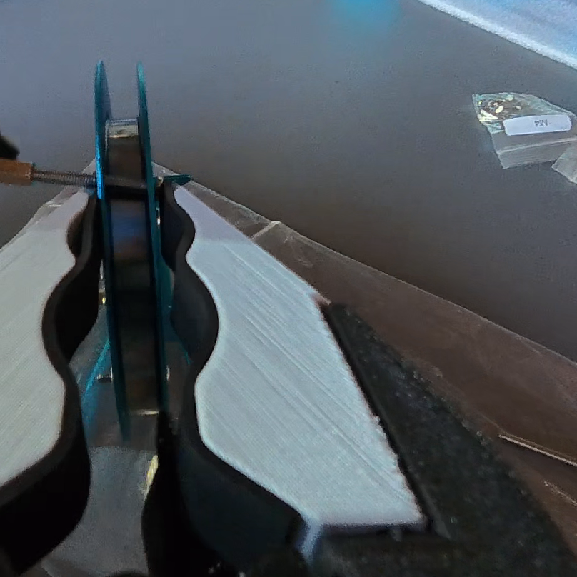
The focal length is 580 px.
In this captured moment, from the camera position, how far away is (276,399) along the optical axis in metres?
0.081

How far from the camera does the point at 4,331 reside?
0.266 feet

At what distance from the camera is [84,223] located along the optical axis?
111 mm

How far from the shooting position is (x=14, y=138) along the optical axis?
286 millimetres

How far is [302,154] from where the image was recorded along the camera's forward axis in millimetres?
313

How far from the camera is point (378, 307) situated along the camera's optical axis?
10.37 inches

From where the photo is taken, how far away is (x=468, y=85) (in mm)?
369

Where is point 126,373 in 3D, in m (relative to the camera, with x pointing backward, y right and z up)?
(-0.134, -0.040, -0.020)

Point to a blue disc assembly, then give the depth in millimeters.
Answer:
[121,234], 125 millimeters

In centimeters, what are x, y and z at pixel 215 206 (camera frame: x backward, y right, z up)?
(-28.0, -3.8, 4.1)

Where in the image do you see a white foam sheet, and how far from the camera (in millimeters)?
(563, 12), 422 millimeters

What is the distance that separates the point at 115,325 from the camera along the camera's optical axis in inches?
5.05

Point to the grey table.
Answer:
(303, 101)
